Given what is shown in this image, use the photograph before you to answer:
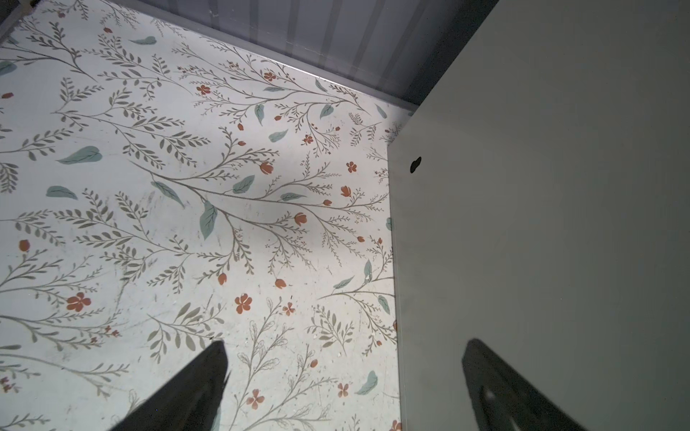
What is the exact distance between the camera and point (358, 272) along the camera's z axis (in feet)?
0.967

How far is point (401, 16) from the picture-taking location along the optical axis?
14.00 inches

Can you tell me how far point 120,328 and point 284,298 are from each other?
136 mm

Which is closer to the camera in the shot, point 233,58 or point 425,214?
point 425,214

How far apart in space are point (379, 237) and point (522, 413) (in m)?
0.259

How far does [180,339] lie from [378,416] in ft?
0.666

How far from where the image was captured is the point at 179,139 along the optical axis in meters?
0.279

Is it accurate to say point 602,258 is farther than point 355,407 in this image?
No

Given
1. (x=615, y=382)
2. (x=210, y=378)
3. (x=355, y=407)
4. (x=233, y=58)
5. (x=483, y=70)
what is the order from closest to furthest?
(x=210, y=378) → (x=615, y=382) → (x=483, y=70) → (x=355, y=407) → (x=233, y=58)

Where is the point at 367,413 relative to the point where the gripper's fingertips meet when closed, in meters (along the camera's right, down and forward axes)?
(0.023, 0.136, 0.149)

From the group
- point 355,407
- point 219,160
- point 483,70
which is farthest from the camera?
point 219,160

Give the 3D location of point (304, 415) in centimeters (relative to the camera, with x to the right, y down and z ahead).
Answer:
(-3.8, 17.4, 22.6)

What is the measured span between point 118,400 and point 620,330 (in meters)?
0.327

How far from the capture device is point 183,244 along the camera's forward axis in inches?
9.54

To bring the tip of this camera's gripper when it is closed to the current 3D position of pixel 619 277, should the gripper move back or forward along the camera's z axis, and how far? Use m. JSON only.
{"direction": "forward", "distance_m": 0.021}

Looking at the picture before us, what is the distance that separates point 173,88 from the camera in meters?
0.298

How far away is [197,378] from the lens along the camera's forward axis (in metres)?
0.076

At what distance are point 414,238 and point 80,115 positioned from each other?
37.8 cm

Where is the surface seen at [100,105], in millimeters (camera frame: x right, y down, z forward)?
(-267, -112, 262)

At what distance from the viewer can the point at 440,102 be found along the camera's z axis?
0.269 m

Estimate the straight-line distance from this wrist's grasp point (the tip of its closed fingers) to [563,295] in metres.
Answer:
0.130

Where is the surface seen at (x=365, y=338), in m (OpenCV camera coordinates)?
(0.023, 0.127, 0.270)

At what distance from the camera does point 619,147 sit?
0.122 metres

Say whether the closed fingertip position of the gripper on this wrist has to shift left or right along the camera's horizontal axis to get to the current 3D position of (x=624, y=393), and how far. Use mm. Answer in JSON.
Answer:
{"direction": "right", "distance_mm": 127}

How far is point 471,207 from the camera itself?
0.207m

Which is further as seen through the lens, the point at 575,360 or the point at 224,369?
the point at 575,360

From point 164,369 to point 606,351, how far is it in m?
0.299
